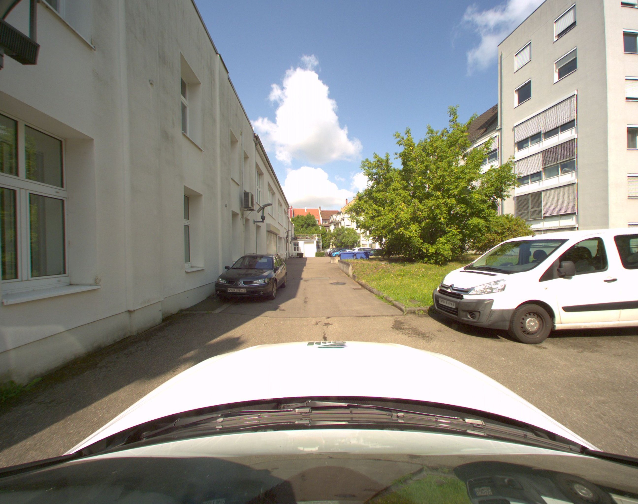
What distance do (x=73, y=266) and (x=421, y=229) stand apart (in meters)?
15.0

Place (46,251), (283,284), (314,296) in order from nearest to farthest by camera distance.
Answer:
(46,251) → (314,296) → (283,284)

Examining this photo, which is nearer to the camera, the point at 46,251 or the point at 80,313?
the point at 46,251

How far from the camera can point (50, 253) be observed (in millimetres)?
2990

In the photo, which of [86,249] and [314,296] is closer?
[86,249]

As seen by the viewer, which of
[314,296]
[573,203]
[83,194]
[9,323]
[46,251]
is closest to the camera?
[9,323]

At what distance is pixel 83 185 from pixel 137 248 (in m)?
1.26

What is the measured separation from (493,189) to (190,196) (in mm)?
12494

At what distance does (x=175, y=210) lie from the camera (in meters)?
5.68

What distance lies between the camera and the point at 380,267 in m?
13.3

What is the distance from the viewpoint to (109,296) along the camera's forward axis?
12.7 feet

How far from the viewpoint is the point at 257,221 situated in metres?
15.4

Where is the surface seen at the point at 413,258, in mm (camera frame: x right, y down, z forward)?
(5584, 469, 14761)

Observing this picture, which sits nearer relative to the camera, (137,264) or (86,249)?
(86,249)

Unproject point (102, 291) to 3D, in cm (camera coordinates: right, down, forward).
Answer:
(-347, 62, 374)

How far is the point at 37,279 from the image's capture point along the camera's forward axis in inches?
112

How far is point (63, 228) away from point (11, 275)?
0.79 m

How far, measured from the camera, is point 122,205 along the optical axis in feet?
14.5

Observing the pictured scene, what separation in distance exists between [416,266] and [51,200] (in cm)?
1274

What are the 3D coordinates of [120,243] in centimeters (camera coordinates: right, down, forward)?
(-378, -13, 444)

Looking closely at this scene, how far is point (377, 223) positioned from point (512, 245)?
30.8ft

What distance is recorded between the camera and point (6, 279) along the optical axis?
254 cm

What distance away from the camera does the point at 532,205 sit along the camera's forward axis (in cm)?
1975
